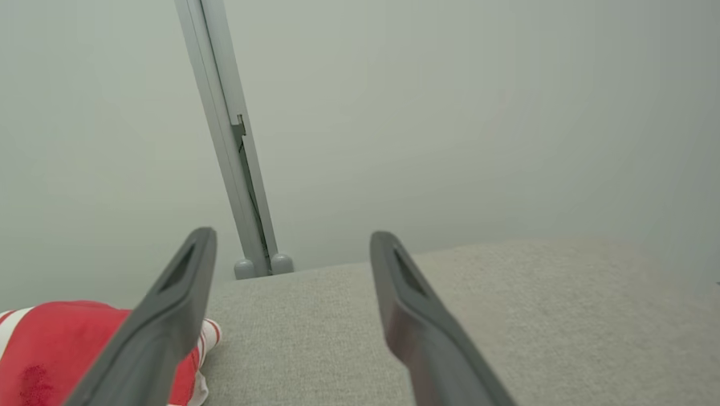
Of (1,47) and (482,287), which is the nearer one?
(482,287)

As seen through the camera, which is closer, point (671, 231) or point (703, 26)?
point (703, 26)

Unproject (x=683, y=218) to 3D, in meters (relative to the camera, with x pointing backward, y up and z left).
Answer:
(-0.758, -0.028, -0.565)

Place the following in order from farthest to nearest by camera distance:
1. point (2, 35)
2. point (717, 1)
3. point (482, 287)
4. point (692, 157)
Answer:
point (692, 157)
point (717, 1)
point (2, 35)
point (482, 287)

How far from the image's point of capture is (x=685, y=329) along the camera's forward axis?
290 mm

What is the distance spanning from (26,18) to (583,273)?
779mm

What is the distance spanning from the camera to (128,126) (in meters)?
0.584

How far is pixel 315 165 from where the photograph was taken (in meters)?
0.649

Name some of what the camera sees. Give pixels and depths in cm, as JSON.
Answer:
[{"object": "garment", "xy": [4, 393], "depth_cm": 14.3}]

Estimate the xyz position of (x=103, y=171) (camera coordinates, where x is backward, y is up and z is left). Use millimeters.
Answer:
(-604, 55, 432)

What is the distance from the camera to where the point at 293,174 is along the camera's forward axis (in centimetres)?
64.9

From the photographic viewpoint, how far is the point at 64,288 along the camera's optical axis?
2.200 feet

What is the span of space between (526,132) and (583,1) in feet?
0.632

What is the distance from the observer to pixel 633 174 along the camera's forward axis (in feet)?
2.353

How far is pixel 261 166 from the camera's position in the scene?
2.096 feet

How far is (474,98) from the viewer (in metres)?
0.641

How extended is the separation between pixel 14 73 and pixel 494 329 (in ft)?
2.423

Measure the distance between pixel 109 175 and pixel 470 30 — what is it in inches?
24.23
